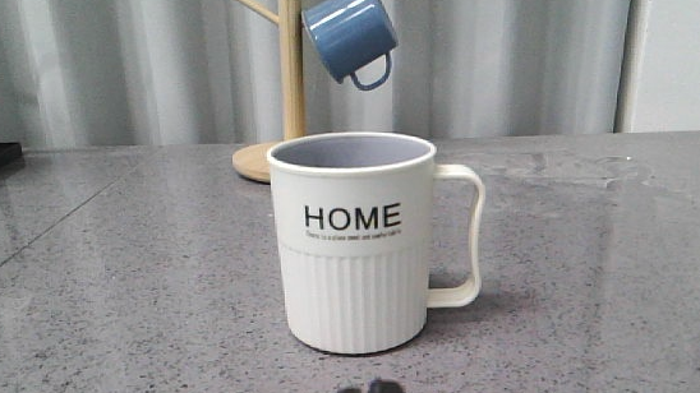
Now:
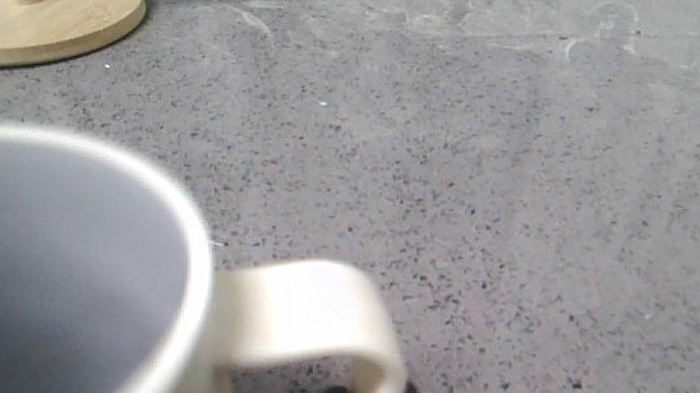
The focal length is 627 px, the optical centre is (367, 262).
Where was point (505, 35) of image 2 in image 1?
[567, 177]
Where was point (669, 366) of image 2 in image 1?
[636, 281]
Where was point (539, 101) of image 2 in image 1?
[585, 201]
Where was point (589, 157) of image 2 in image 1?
[610, 221]
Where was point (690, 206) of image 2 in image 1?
[664, 238]
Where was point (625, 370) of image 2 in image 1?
[613, 282]
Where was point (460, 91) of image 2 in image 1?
[538, 197]
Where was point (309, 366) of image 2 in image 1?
[461, 274]
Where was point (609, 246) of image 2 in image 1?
[614, 249]
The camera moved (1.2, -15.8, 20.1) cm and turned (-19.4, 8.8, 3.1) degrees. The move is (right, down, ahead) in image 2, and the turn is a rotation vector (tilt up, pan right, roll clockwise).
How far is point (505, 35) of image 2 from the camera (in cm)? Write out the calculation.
In image 1: (567, 177)
Lens distortion: small
Corrected for the turn = (567, 177) rotated by (19.4, -8.8, -3.1) degrees = (469, -61)
Parallax in y = -61 - 35 = -96 px
Pixels from centre = -61 - 262 = -323 px
Depth = (focal length * move down - pixels from centre * move ahead) / parallax = (627 * (-15.8) - (-323) * 20.1) / (-96) = (-9906.6 - (-6492.3)) / (-96) = -3414.3 / (-96) = 35.6 cm
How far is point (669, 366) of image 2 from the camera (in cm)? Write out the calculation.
In image 1: (636, 281)
Lens distortion: small
Corrected for the turn = (636, 281) rotated by (19.4, -8.8, -3.1) degrees = (533, 54)
Parallax in y = 54 - 366 = -312 px
Pixels from centre = 54 - 262 = -208 px
Depth = (focal length * move down - pixels from centre * move ahead) / parallax = (627 * (-15.8) - (-208) * 20.1) / (-312) = (-9906.6 - (-4180.8)) / (-312) = -5725.8 / (-312) = 18.4 cm
